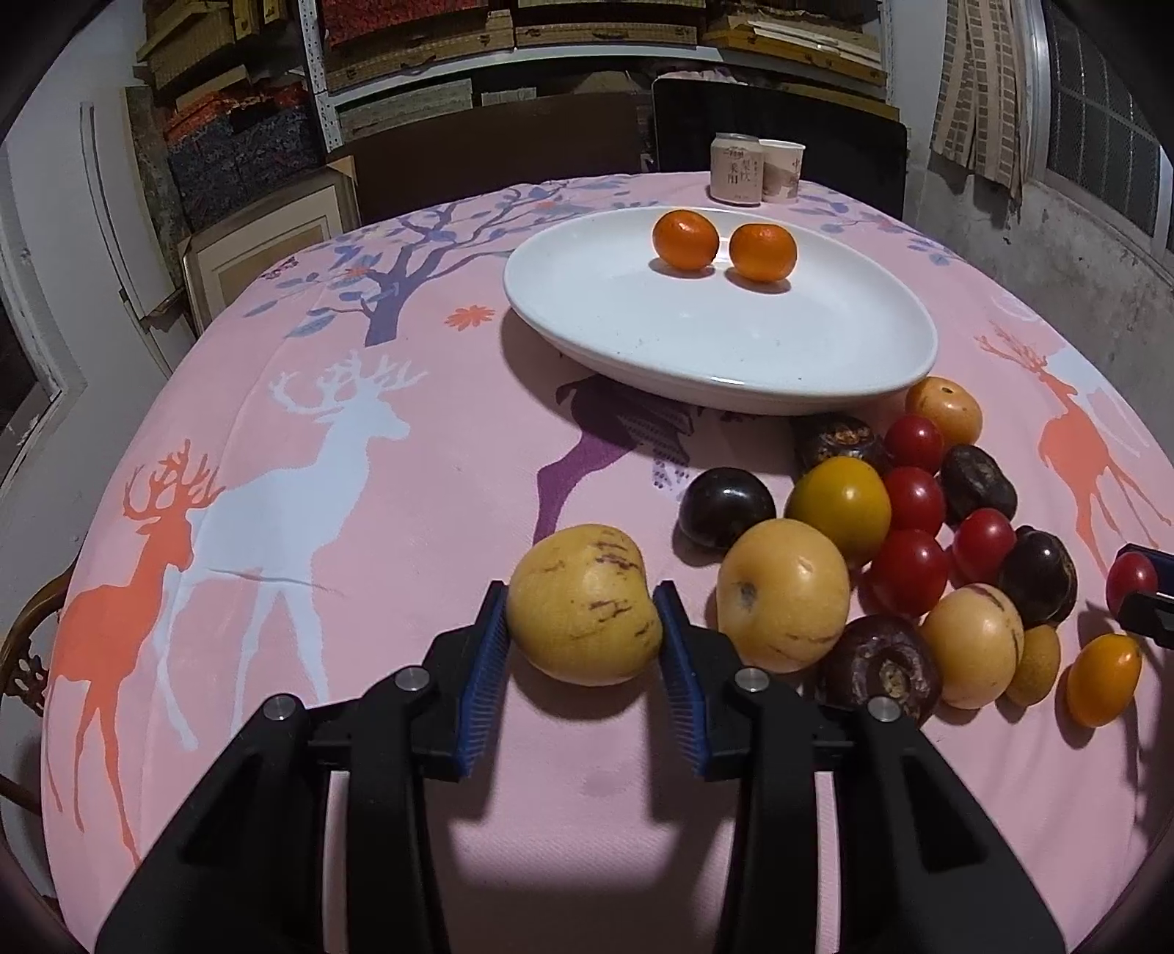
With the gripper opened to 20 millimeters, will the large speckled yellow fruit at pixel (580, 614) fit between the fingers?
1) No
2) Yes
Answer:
1
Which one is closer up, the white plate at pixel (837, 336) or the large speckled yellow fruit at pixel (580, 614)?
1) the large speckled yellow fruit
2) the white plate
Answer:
1
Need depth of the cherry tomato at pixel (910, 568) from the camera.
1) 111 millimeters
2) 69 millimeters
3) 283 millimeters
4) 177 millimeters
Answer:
1
